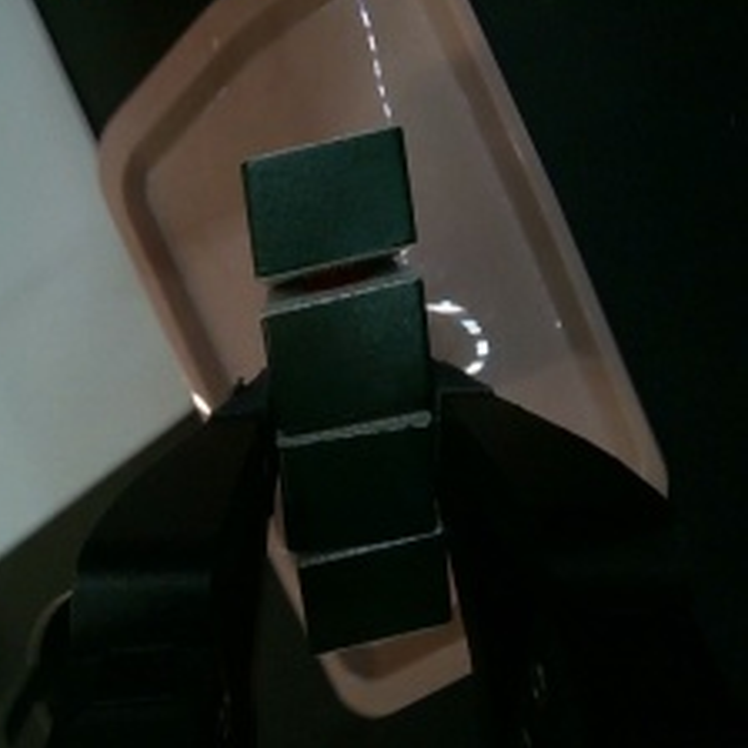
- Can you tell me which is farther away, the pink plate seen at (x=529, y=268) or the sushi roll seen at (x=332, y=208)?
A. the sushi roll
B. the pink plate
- B. the pink plate
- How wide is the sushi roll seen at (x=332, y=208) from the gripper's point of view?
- 3.1 centimeters
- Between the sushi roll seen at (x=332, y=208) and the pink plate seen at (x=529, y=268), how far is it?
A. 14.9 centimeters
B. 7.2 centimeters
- A. 14.9 centimeters
